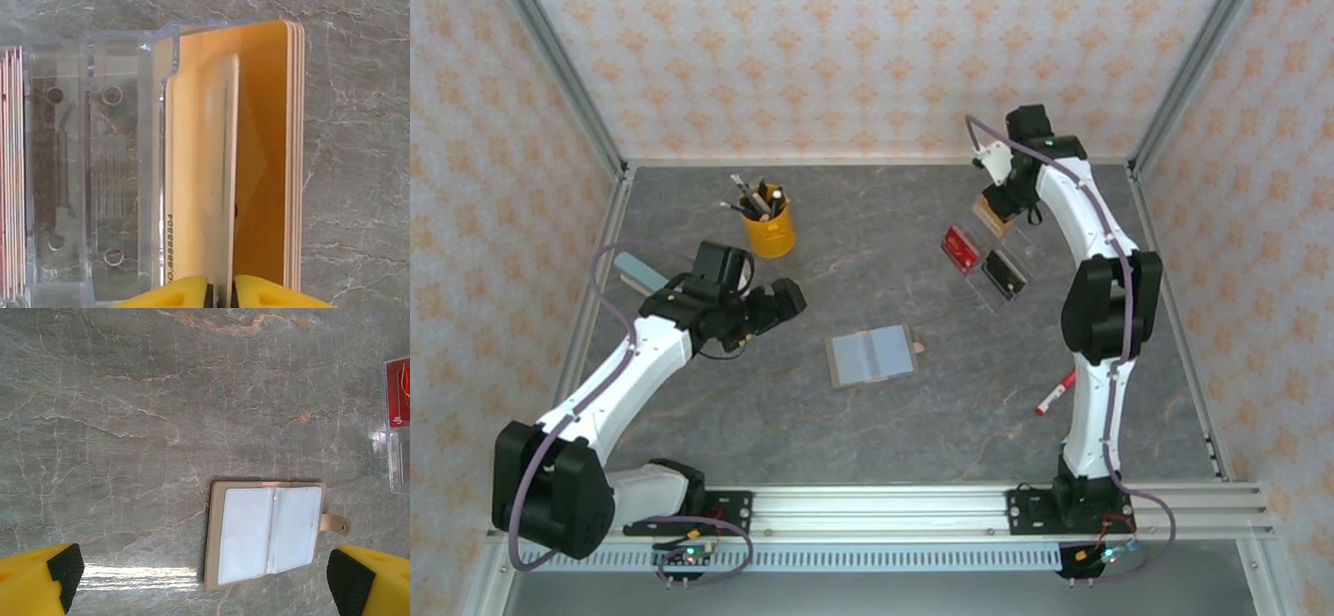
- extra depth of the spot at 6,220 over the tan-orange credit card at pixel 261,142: 48 millimetres
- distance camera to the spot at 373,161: 237 millimetres
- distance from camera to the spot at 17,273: 162 millimetres
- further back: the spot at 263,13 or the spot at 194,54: the spot at 263,13
